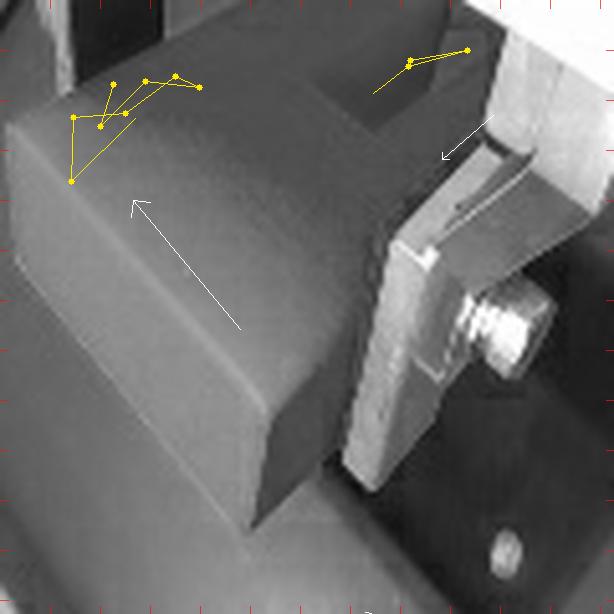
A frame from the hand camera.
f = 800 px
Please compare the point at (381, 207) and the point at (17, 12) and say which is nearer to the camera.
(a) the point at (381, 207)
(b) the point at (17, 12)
(a)
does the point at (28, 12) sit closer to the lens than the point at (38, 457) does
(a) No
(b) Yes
(a)
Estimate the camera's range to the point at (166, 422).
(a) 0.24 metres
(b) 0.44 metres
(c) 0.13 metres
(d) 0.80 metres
(c)
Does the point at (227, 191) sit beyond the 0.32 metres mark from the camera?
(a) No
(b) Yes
(a)
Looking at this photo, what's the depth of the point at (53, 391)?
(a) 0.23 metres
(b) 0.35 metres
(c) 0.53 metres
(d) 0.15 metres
(b)
